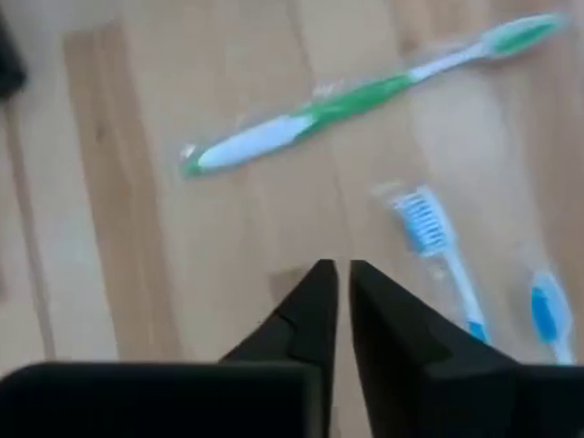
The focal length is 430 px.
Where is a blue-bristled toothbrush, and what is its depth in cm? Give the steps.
Pixel: (550, 302)
Opposite edges: (533, 322), (572, 315)
Apparent size = √((572 − 533)² + (322 − 315)²) = 40 px
Physical size ≈ 1.7 cm
Depth = focal length × physical size ÷ apparent size = 430 × 1.7 ÷ 40 = 18.3 cm
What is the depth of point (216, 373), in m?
0.036
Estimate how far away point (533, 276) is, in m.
0.195
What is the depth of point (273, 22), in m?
0.217
